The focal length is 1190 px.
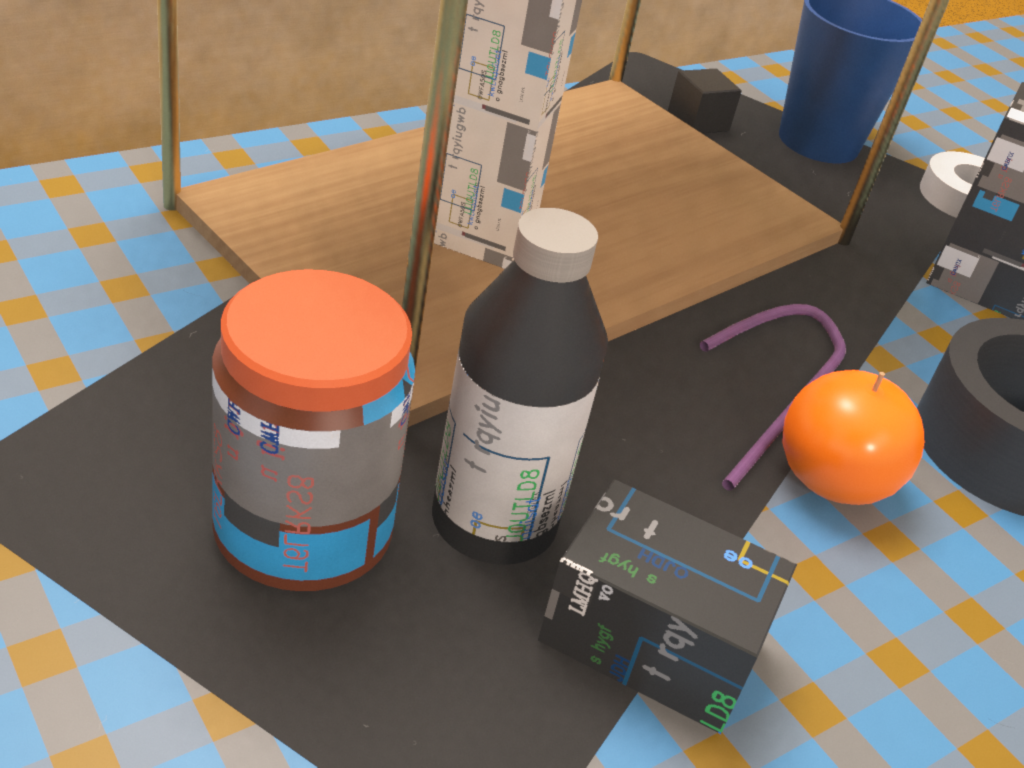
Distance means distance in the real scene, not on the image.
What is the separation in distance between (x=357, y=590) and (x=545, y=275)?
158mm

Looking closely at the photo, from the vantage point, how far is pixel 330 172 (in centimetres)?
71.9

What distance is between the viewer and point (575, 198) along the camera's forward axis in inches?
29.22

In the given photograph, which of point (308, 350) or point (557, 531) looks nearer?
point (308, 350)

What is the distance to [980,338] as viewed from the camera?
24.70 inches

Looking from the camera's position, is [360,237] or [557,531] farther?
[360,237]

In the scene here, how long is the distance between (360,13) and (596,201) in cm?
44.4

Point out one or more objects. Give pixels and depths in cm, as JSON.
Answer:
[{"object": "cup", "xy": [843, 74], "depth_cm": 80.7}, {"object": "block", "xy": [704, 100], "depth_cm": 84.0}]

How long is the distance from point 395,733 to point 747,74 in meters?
0.68

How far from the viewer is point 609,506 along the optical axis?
48.3 cm

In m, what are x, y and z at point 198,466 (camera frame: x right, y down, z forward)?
(-0.140, 0.037, 0.533)

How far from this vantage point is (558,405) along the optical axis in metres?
0.46

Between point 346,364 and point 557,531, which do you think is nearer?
point 346,364

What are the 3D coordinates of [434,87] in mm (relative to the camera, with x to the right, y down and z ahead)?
(-29, -112, 451)

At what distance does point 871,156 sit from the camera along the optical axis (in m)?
0.73

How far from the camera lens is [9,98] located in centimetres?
94.8

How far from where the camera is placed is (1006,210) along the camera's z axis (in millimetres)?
704

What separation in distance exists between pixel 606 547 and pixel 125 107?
2.358 ft
